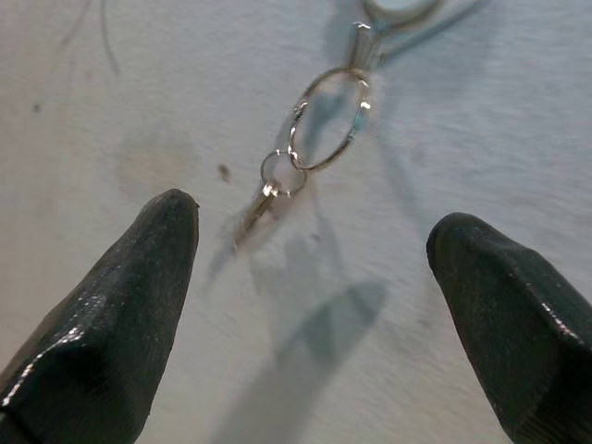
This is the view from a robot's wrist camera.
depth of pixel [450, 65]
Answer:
Pixel [450, 65] sits about 4.7in away.
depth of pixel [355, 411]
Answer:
Pixel [355, 411] sits about 6.0in away.
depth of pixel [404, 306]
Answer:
Pixel [404, 306] sits about 5.3in away.
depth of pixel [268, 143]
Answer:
Pixel [268, 143] sits about 6.6in away.
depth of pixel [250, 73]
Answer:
Pixel [250, 73] sits about 6.7in away.
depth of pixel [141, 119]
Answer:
Pixel [141, 119] sits about 8.8in away.
